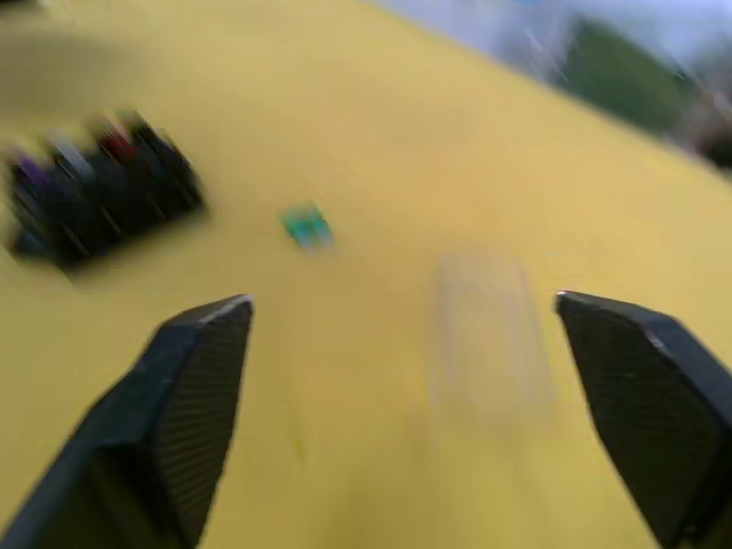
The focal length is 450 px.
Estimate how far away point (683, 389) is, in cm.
6.2
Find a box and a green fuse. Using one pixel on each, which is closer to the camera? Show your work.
Box: at (102, 184), depth ≈ 16.8 cm
Green fuse: at (305, 225), depth ≈ 21.0 cm
Depths: 16.8 < 21.0
Answer: box
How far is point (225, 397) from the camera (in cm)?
8.2
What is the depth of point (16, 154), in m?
0.21
